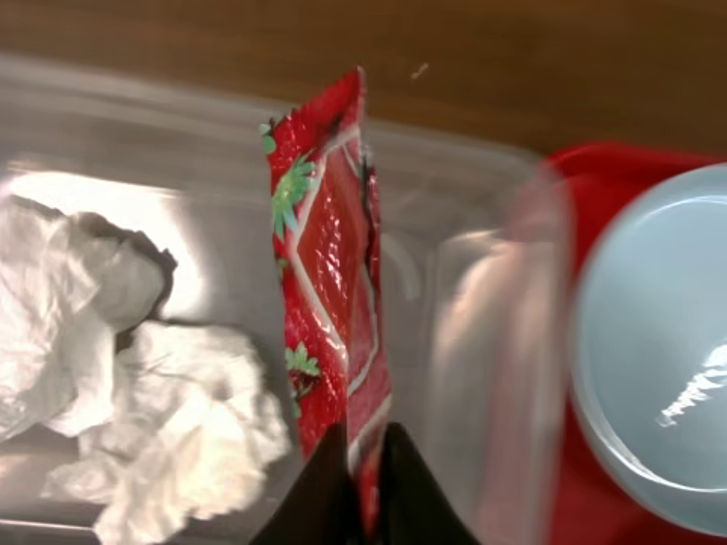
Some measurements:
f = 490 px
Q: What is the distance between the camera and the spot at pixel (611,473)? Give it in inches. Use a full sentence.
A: The range from the camera to the spot at pixel (611,473) is 10.0 in.
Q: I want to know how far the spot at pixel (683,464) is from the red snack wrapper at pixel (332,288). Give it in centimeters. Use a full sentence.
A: The red snack wrapper at pixel (332,288) lies at a distance from the spot at pixel (683,464) of about 26.9 cm.
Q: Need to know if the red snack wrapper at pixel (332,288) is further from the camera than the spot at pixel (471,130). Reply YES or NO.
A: NO.
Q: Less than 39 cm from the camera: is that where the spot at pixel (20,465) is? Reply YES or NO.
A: YES.
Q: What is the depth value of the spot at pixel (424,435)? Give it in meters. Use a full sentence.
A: Looking through the camera, the spot at pixel (424,435) is about 0.250 m away.
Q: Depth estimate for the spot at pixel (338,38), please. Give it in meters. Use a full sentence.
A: Measured from the camera, the spot at pixel (338,38) is 0.257 m away.
